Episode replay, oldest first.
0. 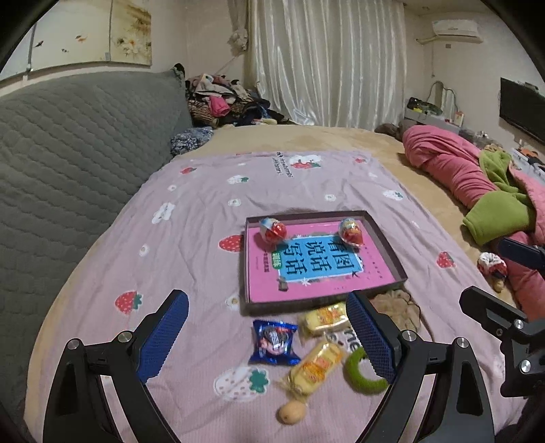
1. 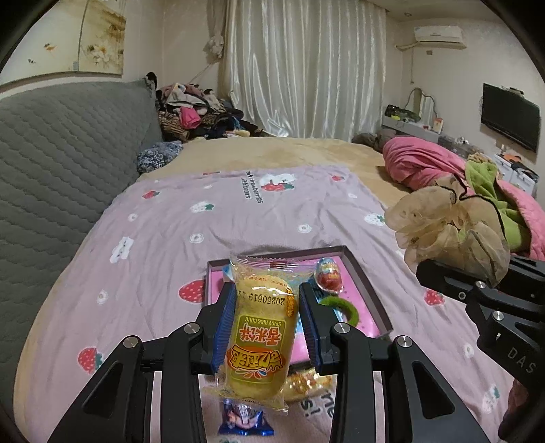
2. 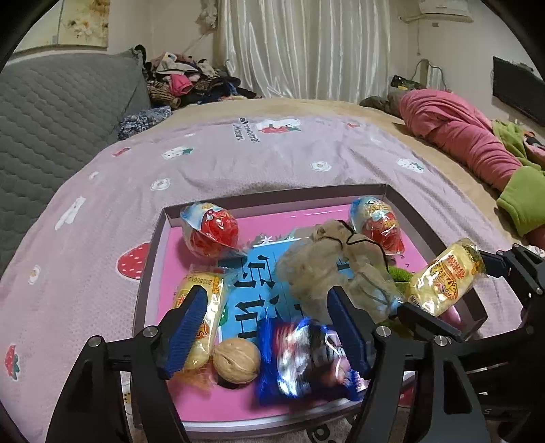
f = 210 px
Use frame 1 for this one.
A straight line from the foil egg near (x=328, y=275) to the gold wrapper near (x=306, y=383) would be 7.8 inches long.
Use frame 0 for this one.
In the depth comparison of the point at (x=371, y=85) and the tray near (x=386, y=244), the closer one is the tray near (x=386, y=244).
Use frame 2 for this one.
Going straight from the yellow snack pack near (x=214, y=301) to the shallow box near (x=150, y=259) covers 3.3 inches.
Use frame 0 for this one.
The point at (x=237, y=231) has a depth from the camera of 19.5 inches.
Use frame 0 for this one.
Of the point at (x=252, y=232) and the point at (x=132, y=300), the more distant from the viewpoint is the point at (x=252, y=232).
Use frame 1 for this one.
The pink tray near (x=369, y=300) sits 14.1 inches from the camera.
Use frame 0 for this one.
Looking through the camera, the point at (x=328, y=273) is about 15.3 inches away.
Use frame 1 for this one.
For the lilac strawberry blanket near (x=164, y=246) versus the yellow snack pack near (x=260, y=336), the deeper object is the lilac strawberry blanket.
